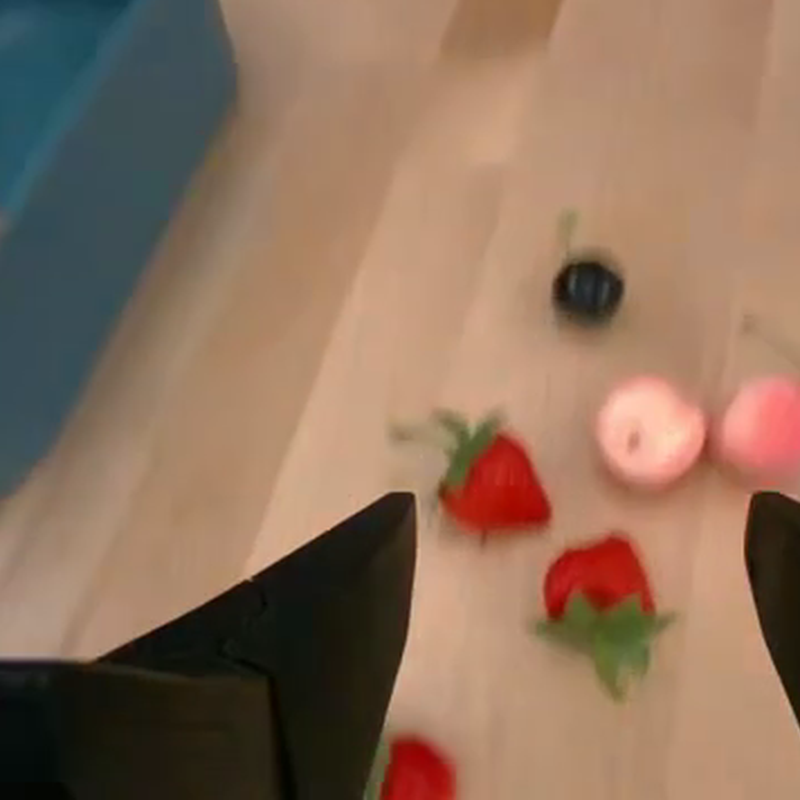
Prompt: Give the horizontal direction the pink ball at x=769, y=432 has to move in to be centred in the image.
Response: left

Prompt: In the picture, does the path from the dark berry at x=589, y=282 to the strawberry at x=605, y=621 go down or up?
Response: down

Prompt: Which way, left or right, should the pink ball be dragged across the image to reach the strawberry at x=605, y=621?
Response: left

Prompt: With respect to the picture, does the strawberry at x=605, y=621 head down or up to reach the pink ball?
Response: up

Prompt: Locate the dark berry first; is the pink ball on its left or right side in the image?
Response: right

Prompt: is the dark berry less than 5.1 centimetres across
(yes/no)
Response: yes

